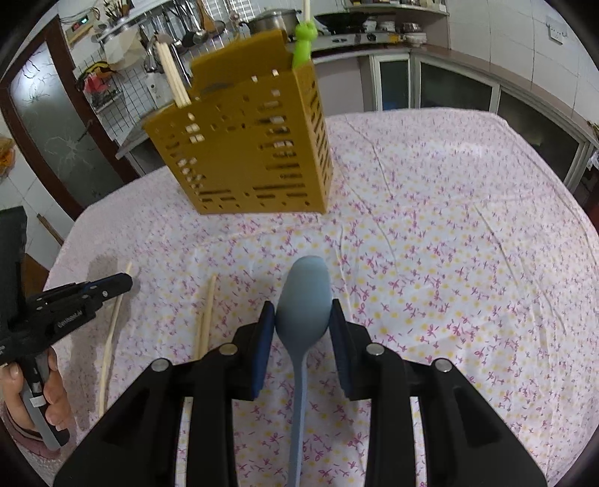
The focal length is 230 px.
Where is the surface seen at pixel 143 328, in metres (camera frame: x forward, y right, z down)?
(0.178, -0.153, 0.081)

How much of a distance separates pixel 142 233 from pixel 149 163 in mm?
747

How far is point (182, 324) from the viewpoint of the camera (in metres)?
0.174

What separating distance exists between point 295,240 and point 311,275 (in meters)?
0.072

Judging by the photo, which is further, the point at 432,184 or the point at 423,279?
the point at 432,184

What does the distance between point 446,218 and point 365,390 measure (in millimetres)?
173

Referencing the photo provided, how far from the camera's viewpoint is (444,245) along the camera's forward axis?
161mm

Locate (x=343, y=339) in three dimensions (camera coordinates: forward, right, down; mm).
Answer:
(83, 16, 36)

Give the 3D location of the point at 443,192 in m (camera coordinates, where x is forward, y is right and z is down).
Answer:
(0.192, 0.141, -0.052)

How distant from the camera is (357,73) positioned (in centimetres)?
91.0

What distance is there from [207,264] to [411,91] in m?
1.455

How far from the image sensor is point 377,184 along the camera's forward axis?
0.713ft

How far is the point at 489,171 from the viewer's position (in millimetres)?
193

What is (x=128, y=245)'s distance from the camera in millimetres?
257

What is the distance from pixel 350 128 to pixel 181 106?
23.0 centimetres

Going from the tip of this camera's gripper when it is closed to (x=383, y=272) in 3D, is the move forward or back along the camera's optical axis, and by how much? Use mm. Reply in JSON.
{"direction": "forward", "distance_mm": 34}

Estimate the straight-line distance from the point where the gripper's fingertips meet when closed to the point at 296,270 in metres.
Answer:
0.023

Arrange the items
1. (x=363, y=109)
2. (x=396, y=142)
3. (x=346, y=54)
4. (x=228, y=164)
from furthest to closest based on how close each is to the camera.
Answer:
(x=363, y=109), (x=346, y=54), (x=396, y=142), (x=228, y=164)

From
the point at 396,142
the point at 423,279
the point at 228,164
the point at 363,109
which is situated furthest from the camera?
the point at 363,109

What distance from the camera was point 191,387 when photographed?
6.1 centimetres

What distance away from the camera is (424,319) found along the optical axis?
13.4 cm

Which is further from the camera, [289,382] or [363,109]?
[363,109]

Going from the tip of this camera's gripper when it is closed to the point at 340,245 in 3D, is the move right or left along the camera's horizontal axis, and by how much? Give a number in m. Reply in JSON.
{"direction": "right", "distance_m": 0.032}

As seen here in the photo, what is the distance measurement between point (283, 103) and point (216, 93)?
0.051m

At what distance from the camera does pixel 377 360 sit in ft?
0.223

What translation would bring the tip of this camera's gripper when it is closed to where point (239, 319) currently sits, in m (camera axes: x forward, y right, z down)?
(0.038, -0.048, 0.020)
